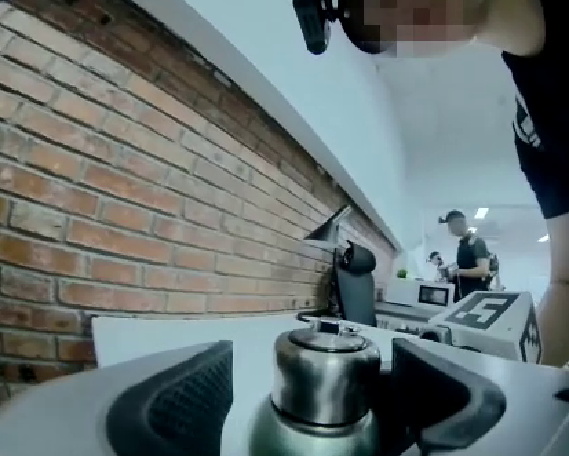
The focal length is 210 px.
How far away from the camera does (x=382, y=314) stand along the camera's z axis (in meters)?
1.238

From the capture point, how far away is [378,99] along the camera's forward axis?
4.751 ft

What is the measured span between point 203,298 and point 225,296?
76 millimetres

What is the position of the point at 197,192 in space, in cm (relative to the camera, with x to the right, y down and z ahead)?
(-23.7, -9.8, 55.5)

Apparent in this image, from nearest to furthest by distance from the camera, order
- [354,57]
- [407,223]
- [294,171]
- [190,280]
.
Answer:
[190,280], [294,171], [354,57], [407,223]

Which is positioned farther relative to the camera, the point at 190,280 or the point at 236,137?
the point at 236,137

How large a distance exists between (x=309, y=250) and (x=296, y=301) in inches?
9.56

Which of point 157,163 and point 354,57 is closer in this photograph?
point 157,163

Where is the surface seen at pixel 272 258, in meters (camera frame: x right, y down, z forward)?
(-0.048, 0.113, 0.774)

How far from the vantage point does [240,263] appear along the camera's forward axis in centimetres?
66.1

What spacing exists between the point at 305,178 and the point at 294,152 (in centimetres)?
13.1

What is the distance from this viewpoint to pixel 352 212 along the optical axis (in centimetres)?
135.7

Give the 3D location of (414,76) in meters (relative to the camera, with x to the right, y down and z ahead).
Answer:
(1.221, -1.553, 1.578)

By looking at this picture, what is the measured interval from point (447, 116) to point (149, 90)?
279.6 cm

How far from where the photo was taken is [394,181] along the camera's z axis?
182.1 cm

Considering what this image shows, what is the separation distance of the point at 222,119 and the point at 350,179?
67.8 cm

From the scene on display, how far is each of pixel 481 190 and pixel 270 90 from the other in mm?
2816

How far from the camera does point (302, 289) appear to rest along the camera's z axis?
918mm

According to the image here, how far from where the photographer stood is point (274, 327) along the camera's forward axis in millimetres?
609

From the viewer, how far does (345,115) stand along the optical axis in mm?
945

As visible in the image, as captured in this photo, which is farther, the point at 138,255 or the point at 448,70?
the point at 448,70

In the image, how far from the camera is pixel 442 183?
2231 millimetres

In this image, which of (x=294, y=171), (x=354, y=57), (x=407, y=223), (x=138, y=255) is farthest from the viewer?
(x=407, y=223)
